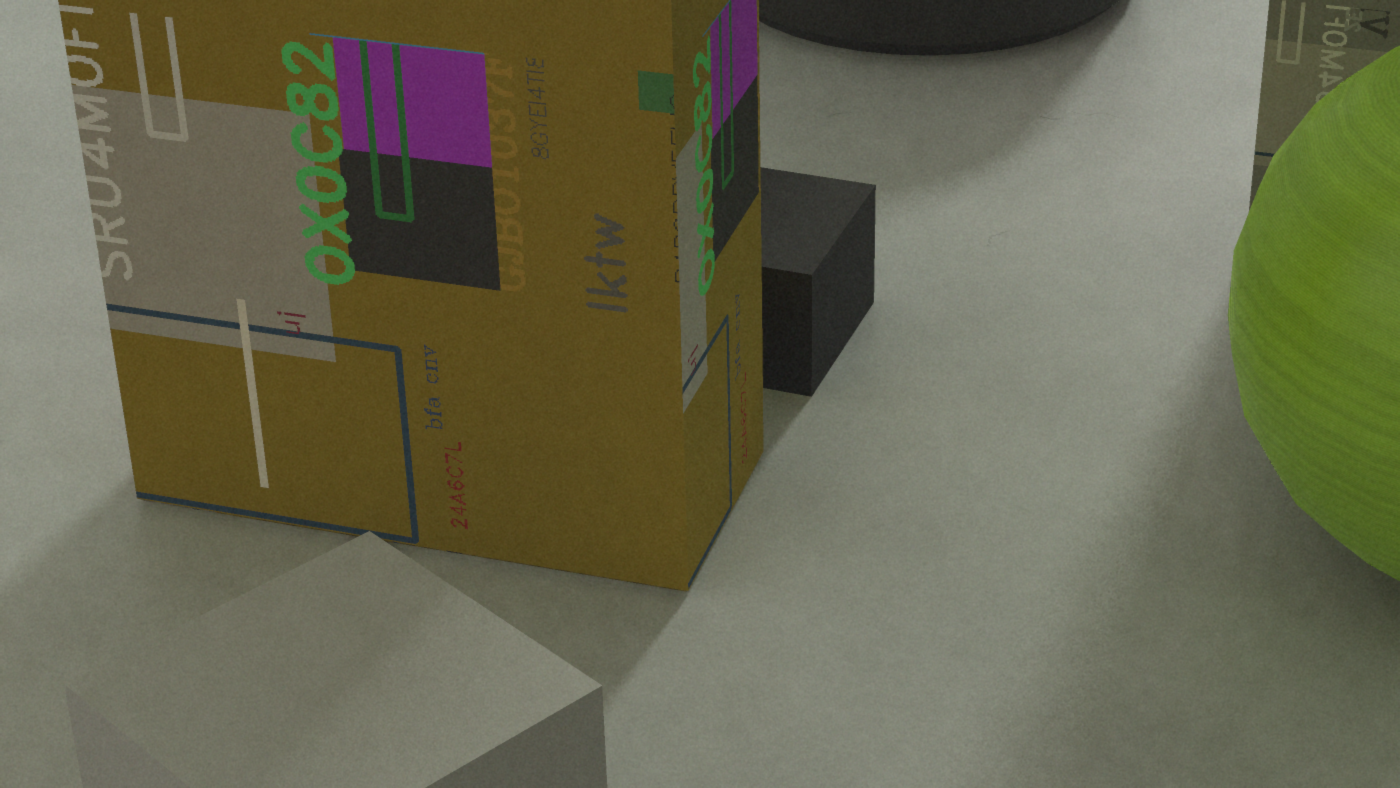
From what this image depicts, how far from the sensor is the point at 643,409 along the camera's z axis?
36.5cm

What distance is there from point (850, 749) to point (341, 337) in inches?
3.63

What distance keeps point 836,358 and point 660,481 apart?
7.2 centimetres

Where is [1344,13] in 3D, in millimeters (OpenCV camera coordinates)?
(98, -58, 404)

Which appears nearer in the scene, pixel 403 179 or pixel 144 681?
pixel 144 681

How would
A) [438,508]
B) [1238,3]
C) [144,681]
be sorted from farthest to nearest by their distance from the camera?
[1238,3], [438,508], [144,681]

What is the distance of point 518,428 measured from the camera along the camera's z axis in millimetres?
373

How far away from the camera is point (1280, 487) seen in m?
0.399

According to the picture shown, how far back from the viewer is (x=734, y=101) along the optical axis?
0.366 m

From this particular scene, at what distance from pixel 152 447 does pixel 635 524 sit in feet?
0.248

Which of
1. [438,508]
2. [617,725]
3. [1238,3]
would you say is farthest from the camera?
[1238,3]

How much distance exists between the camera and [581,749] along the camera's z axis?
0.967 ft

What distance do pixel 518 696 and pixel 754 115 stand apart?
0.115 m

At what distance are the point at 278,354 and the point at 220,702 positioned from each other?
0.096 metres

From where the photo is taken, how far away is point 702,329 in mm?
367

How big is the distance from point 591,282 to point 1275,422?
9.3cm

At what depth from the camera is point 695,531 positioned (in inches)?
14.88

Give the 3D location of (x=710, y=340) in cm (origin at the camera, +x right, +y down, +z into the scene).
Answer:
(0.1, -0.7, 37.1)

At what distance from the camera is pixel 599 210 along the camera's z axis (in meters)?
0.351

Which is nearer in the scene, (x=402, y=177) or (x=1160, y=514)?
(x=402, y=177)

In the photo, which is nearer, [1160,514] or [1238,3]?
[1160,514]

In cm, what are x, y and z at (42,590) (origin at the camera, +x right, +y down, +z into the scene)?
(-9.5, 2.8, 38.4)

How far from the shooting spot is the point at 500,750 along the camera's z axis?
28.5 centimetres
